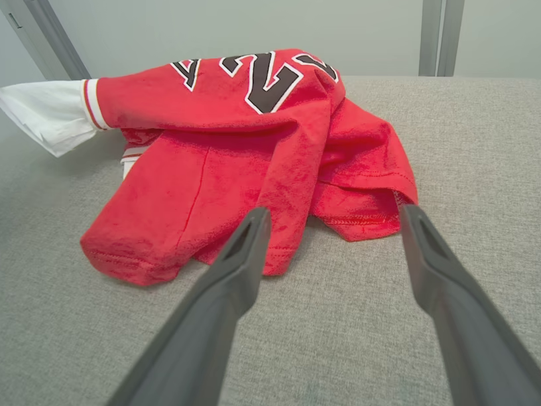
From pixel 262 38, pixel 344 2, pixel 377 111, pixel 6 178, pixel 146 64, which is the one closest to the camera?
pixel 377 111

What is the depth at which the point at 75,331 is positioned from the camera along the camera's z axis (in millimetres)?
239

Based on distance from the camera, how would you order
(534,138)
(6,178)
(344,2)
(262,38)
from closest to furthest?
(534,138)
(6,178)
(344,2)
(262,38)

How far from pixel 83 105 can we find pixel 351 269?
0.28 metres

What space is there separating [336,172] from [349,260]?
0.07 meters

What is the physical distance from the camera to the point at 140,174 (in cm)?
27.4

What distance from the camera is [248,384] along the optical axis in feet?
0.60

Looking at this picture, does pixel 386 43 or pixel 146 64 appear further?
pixel 146 64

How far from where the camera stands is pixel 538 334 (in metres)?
0.15

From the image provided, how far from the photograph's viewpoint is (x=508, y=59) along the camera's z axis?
565 millimetres

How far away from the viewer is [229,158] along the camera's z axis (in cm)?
25.9

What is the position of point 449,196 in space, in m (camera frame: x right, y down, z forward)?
(0.132, -0.004, 0.226)

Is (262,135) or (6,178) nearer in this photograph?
(262,135)

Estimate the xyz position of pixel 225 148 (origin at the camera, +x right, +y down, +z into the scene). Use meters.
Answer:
(-0.034, -0.043, 0.265)

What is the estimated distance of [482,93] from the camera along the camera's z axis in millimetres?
328

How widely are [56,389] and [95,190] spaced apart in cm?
17.6

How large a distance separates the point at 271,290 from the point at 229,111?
0.458 ft

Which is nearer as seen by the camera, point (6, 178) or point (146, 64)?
point (6, 178)

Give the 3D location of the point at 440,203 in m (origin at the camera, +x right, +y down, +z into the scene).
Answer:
(0.124, 0.001, 0.223)

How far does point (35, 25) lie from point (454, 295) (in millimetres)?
1150

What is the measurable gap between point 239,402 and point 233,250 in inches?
5.05

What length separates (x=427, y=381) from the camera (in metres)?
0.16

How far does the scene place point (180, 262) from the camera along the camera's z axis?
23.1 centimetres
